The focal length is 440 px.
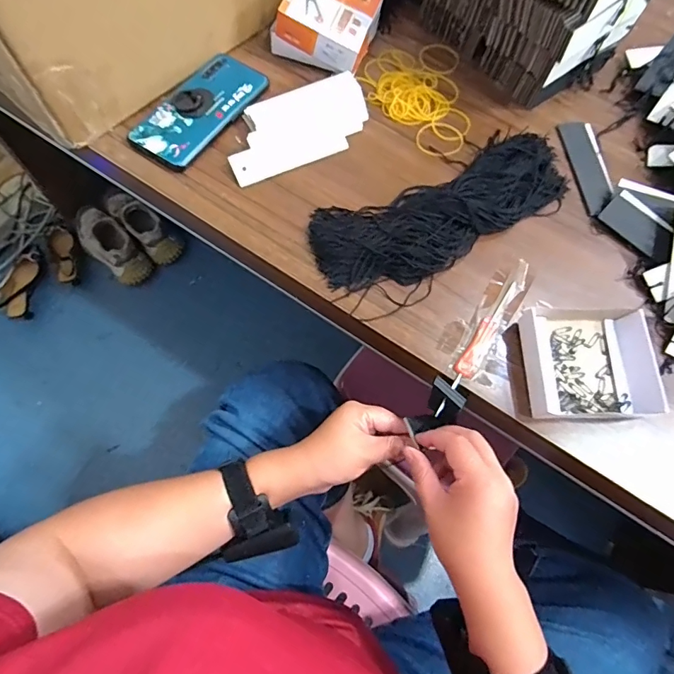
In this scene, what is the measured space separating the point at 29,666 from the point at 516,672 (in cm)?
29.5

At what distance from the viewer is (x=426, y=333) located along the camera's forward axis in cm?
41.1

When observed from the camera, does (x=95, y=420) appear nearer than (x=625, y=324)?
No

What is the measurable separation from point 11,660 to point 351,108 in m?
0.522

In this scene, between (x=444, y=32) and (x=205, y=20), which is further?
(x=444, y=32)

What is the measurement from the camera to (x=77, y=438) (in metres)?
1.138

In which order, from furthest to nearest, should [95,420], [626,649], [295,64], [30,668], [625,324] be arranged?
[95,420] → [295,64] → [626,649] → [625,324] → [30,668]

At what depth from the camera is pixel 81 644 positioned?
204 mm

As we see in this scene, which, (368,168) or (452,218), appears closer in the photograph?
(452,218)

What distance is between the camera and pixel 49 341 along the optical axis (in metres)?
1.184

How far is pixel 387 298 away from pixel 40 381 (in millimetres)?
1127

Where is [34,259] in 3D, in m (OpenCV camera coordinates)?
(-0.821, -0.208, 1.211)

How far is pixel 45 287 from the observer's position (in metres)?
1.177

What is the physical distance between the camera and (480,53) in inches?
21.15

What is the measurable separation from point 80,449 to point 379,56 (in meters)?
1.115

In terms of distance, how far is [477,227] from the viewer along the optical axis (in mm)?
438

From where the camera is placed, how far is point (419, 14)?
0.563m

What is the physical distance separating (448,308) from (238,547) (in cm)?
30.0

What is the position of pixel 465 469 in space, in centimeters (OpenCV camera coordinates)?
(9.9, 10.3, 33.7)

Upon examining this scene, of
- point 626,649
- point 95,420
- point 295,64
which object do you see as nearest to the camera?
point 626,649

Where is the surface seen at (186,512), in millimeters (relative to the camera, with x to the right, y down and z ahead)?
(-123, 144, 360)

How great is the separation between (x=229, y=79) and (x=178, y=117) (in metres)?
0.078

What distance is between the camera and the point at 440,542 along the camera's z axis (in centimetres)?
33.2
